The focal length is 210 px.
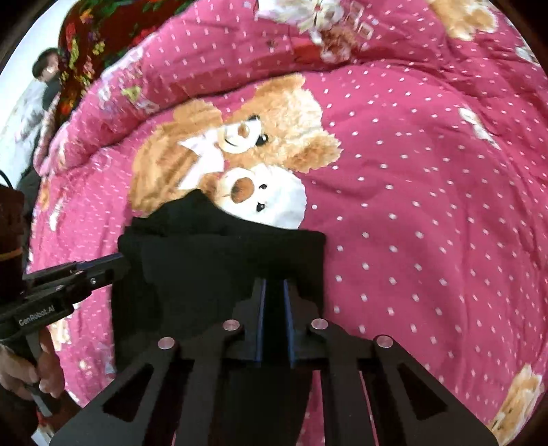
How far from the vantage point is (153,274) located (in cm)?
15.8

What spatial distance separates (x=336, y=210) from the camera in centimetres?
13.8

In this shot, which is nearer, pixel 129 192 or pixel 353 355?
pixel 353 355

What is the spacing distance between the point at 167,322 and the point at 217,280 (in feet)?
0.213

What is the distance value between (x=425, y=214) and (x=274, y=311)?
119 millimetres

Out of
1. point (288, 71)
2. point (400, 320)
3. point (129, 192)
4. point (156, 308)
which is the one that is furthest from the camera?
point (129, 192)

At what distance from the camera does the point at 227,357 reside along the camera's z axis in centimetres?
6.3

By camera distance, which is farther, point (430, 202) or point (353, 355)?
point (430, 202)

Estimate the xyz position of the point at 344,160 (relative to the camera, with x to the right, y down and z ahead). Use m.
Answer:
(0.052, -0.051, 0.141)

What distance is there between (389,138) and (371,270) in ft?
0.325

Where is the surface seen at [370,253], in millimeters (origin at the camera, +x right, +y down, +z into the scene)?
(62, 15, 124)

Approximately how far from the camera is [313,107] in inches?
6.24

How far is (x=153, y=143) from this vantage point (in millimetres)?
222

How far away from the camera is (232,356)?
6.4 cm

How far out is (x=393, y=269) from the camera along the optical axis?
116mm

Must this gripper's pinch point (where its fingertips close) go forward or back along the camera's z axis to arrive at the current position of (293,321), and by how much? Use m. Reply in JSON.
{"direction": "back", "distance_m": 0.047}

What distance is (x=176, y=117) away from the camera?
21.5 centimetres

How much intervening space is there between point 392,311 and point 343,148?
0.392 ft

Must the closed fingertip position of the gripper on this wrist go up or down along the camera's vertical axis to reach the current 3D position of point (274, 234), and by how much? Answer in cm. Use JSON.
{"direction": "up", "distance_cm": 3.3}

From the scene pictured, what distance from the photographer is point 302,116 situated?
161mm

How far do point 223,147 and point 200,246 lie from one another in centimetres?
9.5

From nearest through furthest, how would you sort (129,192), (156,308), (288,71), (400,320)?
(400,320) → (156,308) → (288,71) → (129,192)

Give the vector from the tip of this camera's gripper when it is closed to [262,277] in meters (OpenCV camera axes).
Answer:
(-0.008, -0.006, 0.006)

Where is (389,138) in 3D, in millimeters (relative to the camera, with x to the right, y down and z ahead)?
(88, -69, 132)

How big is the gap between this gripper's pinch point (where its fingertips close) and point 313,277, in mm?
25

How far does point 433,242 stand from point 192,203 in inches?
7.46
